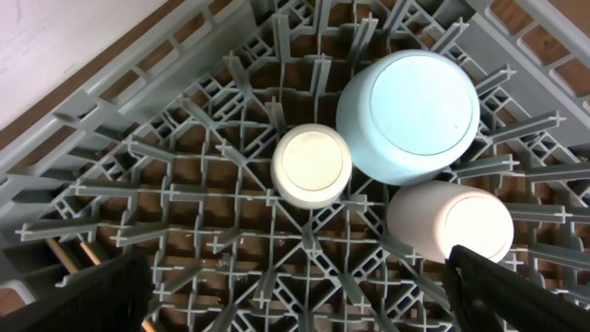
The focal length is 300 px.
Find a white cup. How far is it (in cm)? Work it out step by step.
Location: (445, 215)
Endpoints: (387, 211), (513, 235)
Apparent size = sqrt((513 - 387)**2 + (235 - 211)**2) = 128 px
True size ~ 10.3 cm
Distance from the camera = focal length * true size / apparent size = 300 * 10.3 / 128 = 24.1 cm
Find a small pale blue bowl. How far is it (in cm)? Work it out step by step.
Location: (408, 102)
Endpoints: (376, 63), (440, 169)
Apparent size = sqrt((440 - 376)**2 + (169 - 63)**2) = 124 px
True size ~ 9.8 cm
Distance from the camera = focal length * true size / apparent size = 300 * 9.8 / 124 = 23.7 cm
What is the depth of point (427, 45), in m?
0.328
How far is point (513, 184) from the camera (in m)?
0.312
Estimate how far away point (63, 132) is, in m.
0.263
